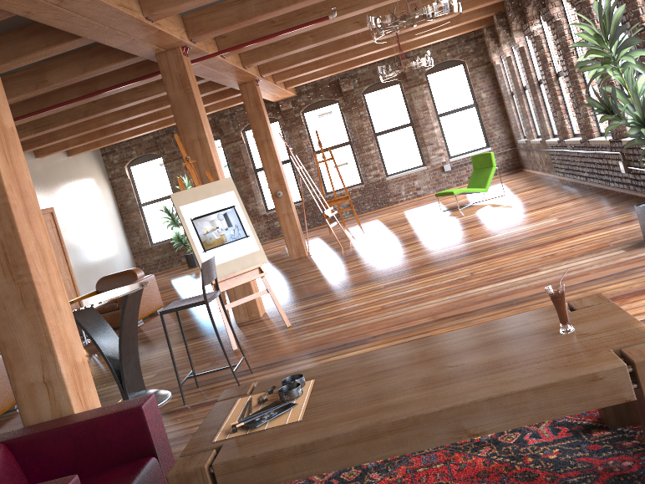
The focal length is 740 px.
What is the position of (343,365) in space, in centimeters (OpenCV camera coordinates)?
(9, 54, 332)

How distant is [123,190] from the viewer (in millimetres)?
17628

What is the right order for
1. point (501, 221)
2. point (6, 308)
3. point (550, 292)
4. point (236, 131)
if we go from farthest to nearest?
point (236, 131)
point (501, 221)
point (6, 308)
point (550, 292)

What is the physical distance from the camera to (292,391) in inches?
119

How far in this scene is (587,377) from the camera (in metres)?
2.43

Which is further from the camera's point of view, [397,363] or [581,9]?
[581,9]

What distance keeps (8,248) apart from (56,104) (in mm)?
5750

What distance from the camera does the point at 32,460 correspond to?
3.55 meters

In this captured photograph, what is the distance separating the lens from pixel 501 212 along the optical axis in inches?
426

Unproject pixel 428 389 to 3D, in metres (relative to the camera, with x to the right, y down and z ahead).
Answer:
(0.38, 0.52, 2.71)

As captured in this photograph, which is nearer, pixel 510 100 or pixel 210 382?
pixel 210 382

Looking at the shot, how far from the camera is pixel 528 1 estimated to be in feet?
36.4

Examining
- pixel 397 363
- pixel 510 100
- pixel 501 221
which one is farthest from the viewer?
pixel 510 100

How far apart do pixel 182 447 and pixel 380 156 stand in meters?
13.1

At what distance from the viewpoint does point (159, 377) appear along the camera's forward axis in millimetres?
6731

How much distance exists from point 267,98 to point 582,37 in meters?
10.1

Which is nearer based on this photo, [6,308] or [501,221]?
[6,308]

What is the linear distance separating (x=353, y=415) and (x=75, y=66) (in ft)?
21.4

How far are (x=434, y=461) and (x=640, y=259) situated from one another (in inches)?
131

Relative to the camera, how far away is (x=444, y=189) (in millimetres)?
16918

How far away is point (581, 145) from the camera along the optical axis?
1079 cm

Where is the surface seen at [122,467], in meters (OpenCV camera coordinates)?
(-0.91, 1.02, 3.41)

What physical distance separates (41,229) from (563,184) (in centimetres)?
976
